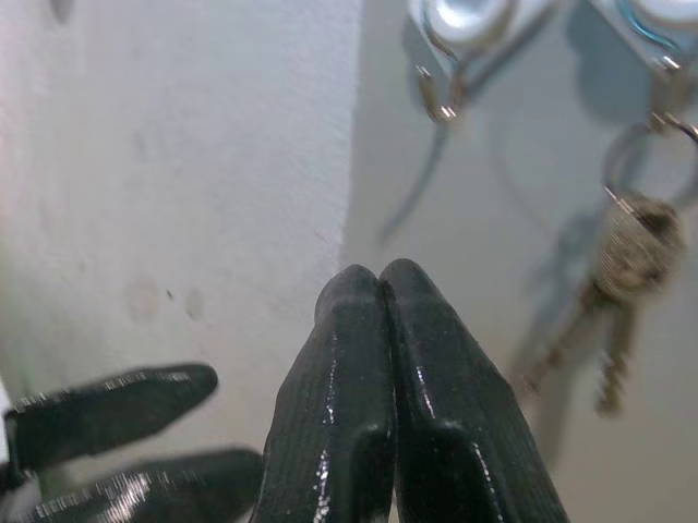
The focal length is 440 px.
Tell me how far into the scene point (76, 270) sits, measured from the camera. About 49.1 cm
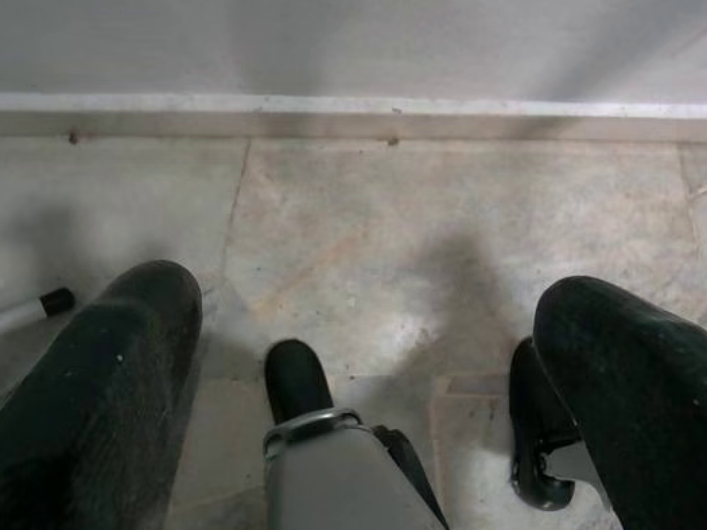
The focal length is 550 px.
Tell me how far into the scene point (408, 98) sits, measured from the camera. About 58.7 cm
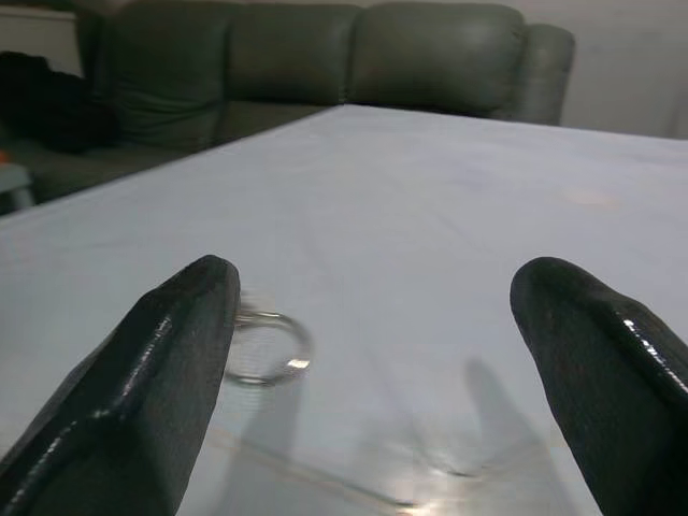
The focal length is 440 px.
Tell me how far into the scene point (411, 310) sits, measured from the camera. About 22.1 cm
